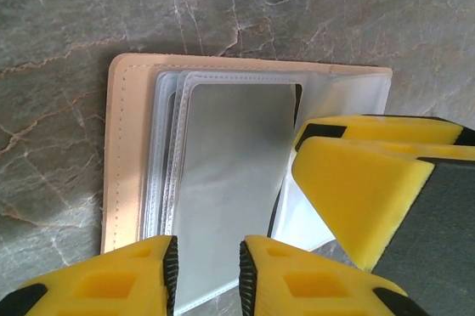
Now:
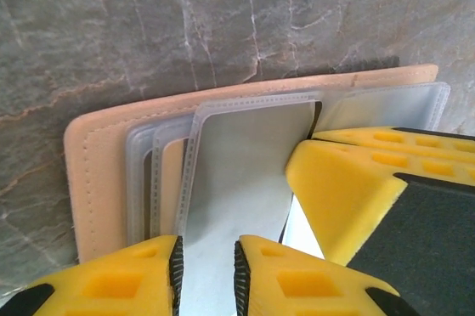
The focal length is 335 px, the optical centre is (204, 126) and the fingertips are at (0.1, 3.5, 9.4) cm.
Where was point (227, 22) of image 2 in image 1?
out of view
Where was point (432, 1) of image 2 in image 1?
out of view
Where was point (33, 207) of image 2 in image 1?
[49, 148]
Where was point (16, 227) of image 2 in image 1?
[35, 165]
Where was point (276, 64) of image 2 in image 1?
[254, 35]
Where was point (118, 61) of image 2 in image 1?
[120, 23]
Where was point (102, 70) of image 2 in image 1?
[107, 29]
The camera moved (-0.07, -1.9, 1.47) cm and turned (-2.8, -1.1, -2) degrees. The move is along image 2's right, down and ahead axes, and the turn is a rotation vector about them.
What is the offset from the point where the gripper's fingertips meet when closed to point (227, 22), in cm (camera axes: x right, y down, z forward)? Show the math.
Match in image 1: out of view, so can't triangulate
Depth ≈ 8.9 cm
Right of the camera = (x - centre x) * depth / focal length = (227 - 204) * 8.9 / 335 = 0.6 cm
Down from the camera = (y - centre y) * depth / focal length = (22 - 126) * 8.9 / 335 = -2.8 cm
Offset = (right, down, depth) - fingertips = (0.6, -2.8, 8.9) - (0.1, 3.5, 9.4) = (0.5, -6.3, -0.5) cm
Would closing now pinch that exact spot? no
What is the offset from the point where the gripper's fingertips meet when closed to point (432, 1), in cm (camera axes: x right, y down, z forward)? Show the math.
Match in image 1: out of view, so can't triangulate
Depth ≈ 14.3 cm
Right of the camera ≈ 9.9 cm
Down from the camera ≈ -5.4 cm
Offset = (right, down, depth) - fingertips = (9.9, -5.4, 14.3) - (0.1, 3.5, 9.4) = (9.8, -8.9, 4.9) cm
Would closing now pinch that exact spot? no
